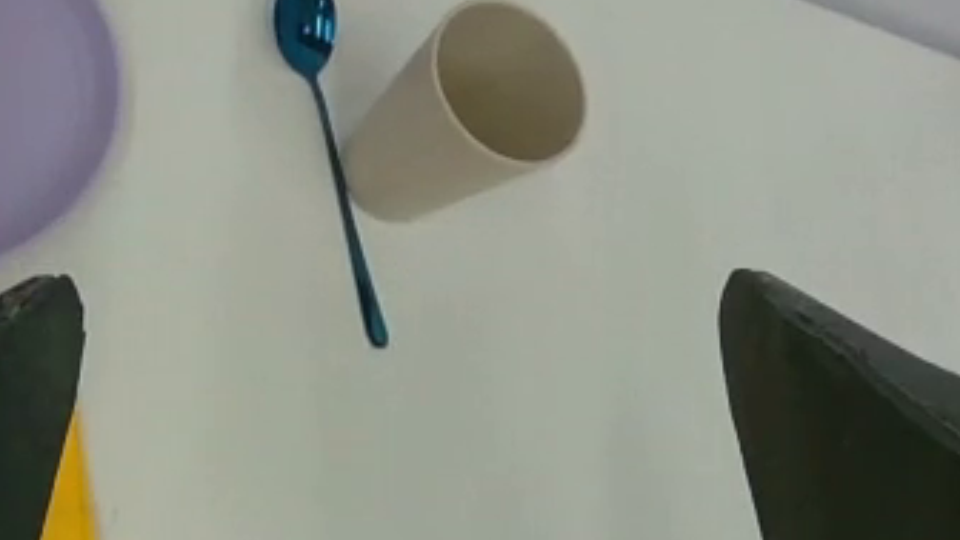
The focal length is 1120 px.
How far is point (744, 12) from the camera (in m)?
0.836
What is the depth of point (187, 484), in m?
0.517
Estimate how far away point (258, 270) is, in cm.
57.5
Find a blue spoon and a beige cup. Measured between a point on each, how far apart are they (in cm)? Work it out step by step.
Blue spoon: at (301, 10), depth: about 61.4 cm
Beige cup: at (484, 95), depth: about 58.5 cm
Offset in the image plane: about 10.9 cm
Depth offset = 61.4 - 58.5 = 2.9 cm
Straight-line distance = sqrt(offset in the image plane^2 + depth offset^2) = sqrt(10.9^2 + 2.9^2) = 11.3 cm
